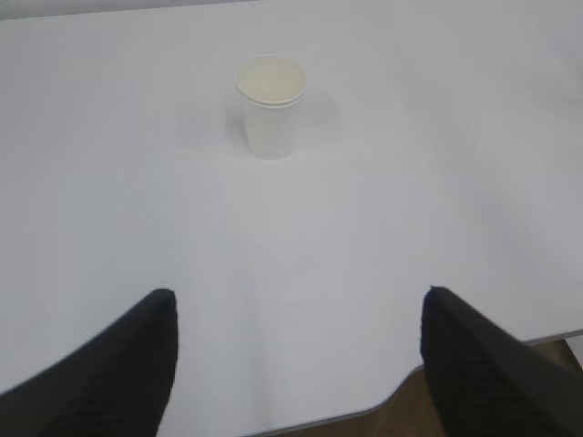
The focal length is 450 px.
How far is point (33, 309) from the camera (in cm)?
36.8
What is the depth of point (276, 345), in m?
0.355
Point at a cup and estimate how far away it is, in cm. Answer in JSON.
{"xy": [270, 82], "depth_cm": 46.5}
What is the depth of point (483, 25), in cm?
64.6
